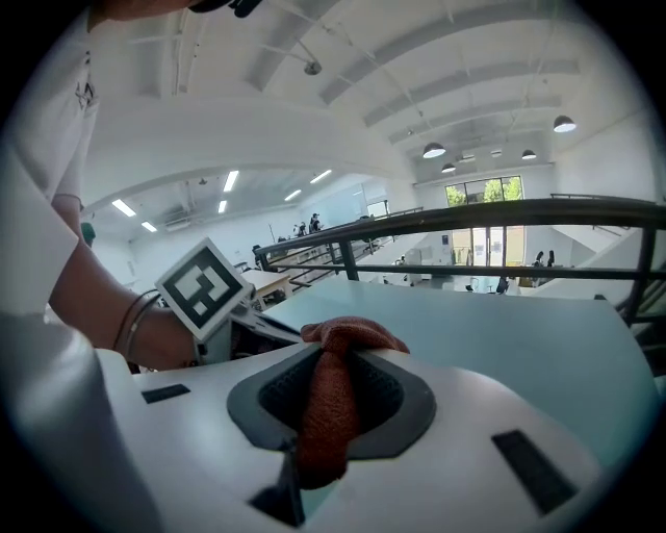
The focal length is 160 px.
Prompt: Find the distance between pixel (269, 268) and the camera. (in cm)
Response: The camera is 189.4 centimetres from pixel (269, 268).

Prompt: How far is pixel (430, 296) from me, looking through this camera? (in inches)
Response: Its depth is about 18.9 inches.

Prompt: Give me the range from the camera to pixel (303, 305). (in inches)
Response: Somewhere near 25.6 inches.

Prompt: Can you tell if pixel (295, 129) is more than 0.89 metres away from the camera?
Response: Yep

